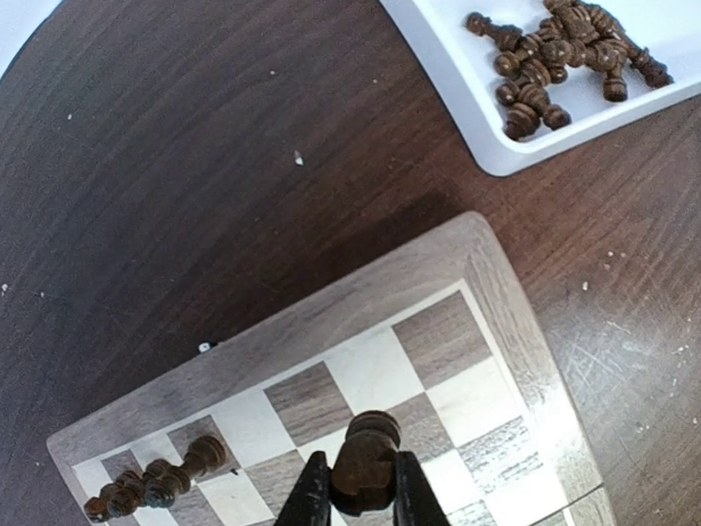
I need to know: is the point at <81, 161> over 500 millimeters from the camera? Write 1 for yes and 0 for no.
0
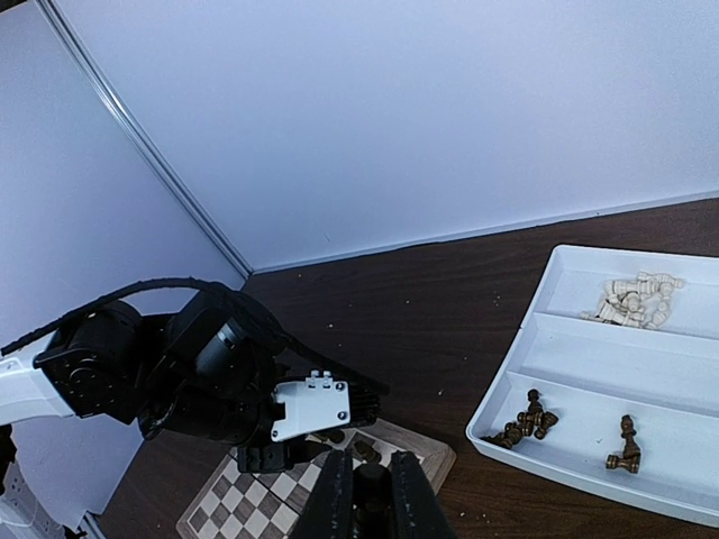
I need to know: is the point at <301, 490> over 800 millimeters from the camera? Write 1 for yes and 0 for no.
0
